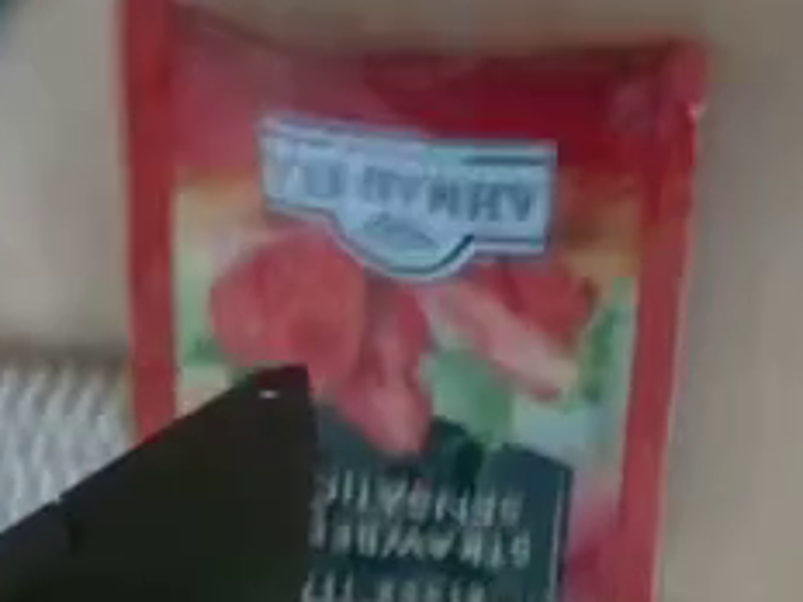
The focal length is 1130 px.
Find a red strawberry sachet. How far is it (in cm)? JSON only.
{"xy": [410, 212], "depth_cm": 13.2}
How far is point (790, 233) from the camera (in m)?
0.133
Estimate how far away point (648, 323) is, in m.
0.137
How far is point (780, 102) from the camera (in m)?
0.126
